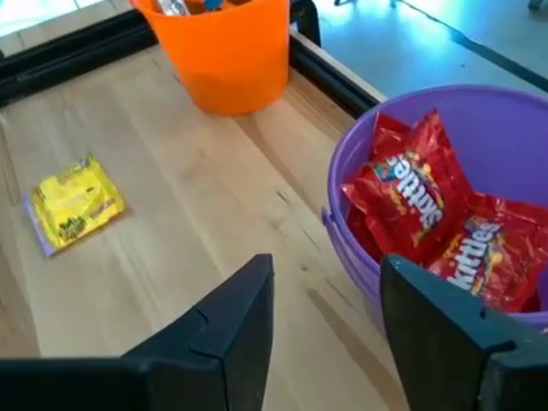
Question: Where along the depth axis is the spot at x=414, y=30, counting from the camera? Measure in mm. Just the number.
Answer: 2012

Question: How far is the spot at x=414, y=30 located from the spot at x=352, y=339? Measure in mm. Just the number.
Answer: 2080

Question: How far from the camera would you say the spot at x=489, y=53 is? Measure in mm. Just the number.
Answer: 1812

